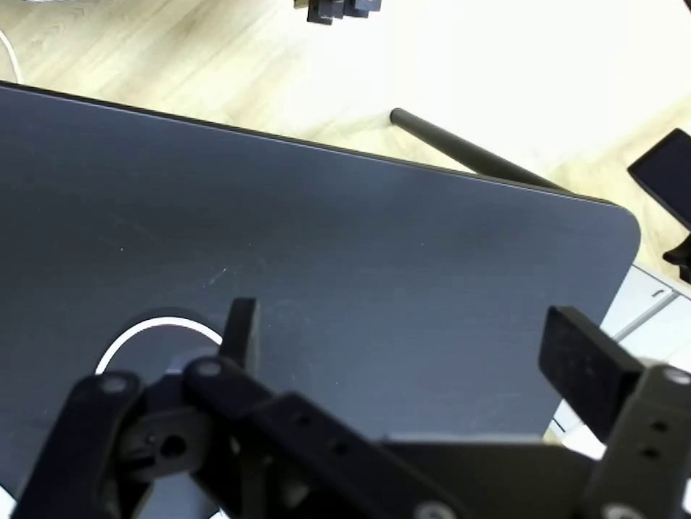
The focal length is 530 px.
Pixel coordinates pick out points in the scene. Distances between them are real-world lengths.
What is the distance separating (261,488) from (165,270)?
0.435 meters

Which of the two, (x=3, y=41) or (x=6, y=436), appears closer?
(x=6, y=436)

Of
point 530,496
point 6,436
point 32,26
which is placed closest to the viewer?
point 530,496

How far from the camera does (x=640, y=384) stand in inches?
4.69

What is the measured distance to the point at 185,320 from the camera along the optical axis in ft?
1.738

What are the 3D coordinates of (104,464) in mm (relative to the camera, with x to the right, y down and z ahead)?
(-39, 33, 83)

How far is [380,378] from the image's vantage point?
619 millimetres

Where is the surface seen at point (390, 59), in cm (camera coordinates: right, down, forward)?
(10.5, -47.6, 128.1)

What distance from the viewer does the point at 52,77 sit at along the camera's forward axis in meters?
1.132

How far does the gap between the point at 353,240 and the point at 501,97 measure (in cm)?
100.6

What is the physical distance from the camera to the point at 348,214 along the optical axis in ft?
1.715

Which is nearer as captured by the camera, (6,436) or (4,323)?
(4,323)

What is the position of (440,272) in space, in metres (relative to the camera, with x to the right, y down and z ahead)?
(0.100, 0.014, 0.577)

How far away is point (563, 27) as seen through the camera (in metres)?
1.344

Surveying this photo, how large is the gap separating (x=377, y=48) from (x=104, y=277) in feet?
3.211

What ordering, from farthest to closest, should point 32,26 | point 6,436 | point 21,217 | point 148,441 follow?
point 32,26 → point 6,436 → point 21,217 → point 148,441

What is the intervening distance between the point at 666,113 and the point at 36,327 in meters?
1.602

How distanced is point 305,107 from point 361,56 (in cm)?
17.7

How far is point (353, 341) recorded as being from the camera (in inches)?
23.16

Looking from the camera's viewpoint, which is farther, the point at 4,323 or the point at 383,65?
the point at 383,65

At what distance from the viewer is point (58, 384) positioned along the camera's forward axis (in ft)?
1.731

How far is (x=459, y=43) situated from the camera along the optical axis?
1302 millimetres

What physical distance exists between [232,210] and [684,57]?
56.94 inches
